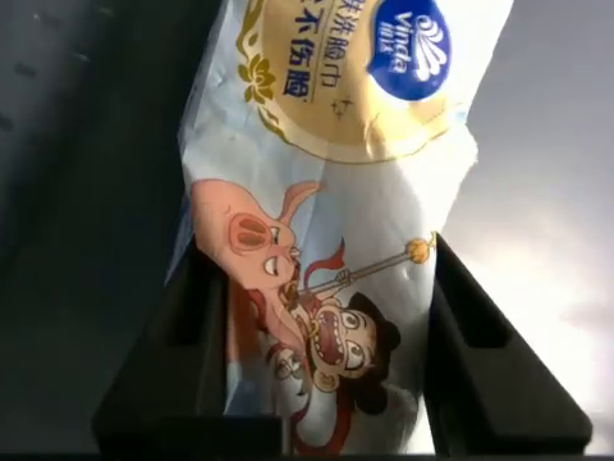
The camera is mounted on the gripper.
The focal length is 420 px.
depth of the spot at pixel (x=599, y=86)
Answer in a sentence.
The spot at pixel (x=599, y=86) lies at roughly 0.188 metres from the camera.
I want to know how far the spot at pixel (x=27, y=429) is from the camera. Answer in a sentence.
The spot at pixel (x=27, y=429) sits 0.188 metres from the camera.
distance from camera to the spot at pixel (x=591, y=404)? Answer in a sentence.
The spot at pixel (x=591, y=404) lies at roughly 0.176 metres from the camera.
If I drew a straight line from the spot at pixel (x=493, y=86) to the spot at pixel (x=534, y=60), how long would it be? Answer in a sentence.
The spot at pixel (x=534, y=60) lies at a distance from the spot at pixel (x=493, y=86) of about 0.020 metres.
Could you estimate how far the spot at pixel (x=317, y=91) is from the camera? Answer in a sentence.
Measured from the camera, the spot at pixel (x=317, y=91) is 0.089 metres away.
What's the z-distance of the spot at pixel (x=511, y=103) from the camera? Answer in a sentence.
The distance from the camera to the spot at pixel (x=511, y=103) is 0.192 metres.
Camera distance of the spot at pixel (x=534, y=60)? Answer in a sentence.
From the viewpoint of this photo, the spot at pixel (x=534, y=60) is 0.192 metres away.
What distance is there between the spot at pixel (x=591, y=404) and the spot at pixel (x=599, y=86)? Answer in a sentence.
distance from the spot at pixel (x=591, y=404) to the spot at pixel (x=599, y=86) is roughly 0.130 metres
